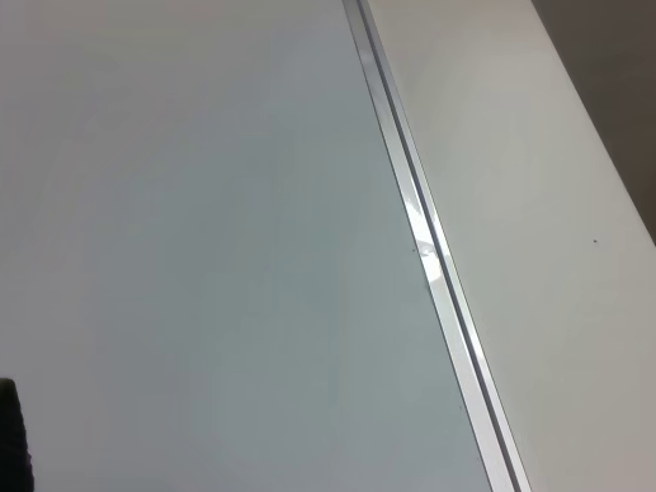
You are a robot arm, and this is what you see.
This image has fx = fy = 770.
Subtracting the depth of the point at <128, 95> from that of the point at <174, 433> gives -150 millimetres.
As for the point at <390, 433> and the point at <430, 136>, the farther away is the point at <430, 136>.
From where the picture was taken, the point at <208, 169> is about 479 millimetres away.
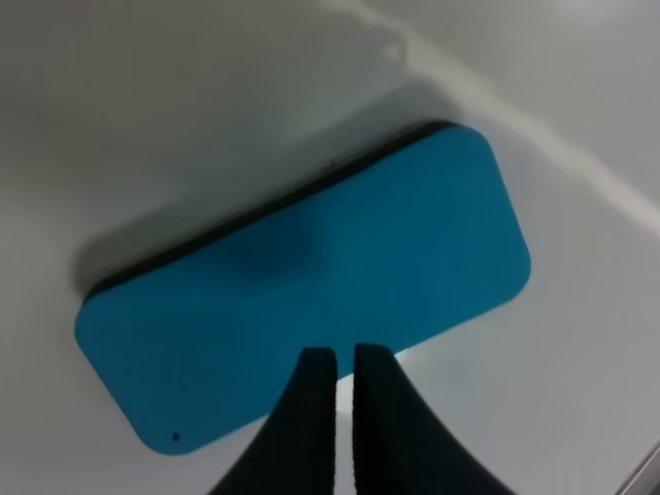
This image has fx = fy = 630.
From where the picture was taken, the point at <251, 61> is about 147 millimetres away.
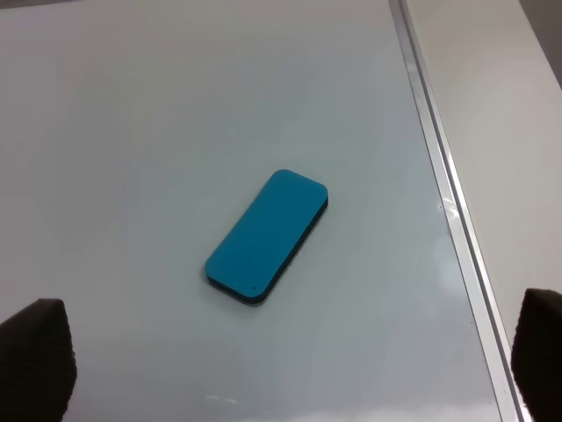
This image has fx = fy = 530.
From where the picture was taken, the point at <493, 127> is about 482 millimetres away.
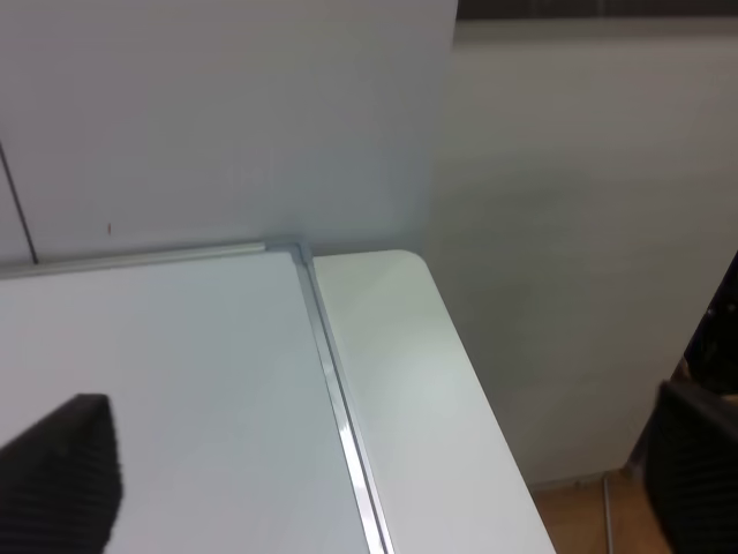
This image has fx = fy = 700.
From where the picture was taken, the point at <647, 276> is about 978 millimetres away.
